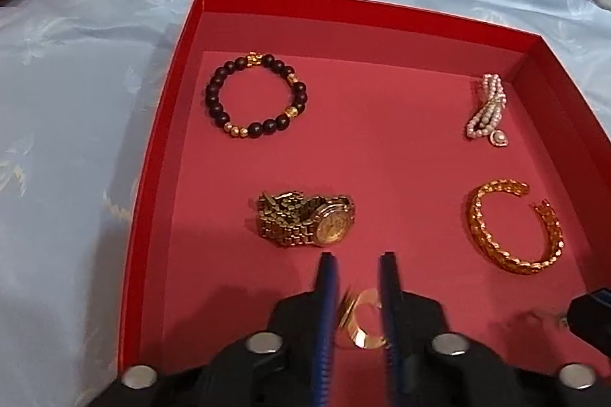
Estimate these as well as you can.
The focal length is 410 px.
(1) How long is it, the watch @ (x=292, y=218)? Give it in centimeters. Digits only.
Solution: 4.3
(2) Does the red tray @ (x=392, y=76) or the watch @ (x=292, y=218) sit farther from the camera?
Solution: red tray
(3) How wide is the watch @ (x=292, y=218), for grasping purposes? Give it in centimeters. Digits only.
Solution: 2.1
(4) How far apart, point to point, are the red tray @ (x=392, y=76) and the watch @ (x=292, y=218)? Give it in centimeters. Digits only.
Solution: 13.7
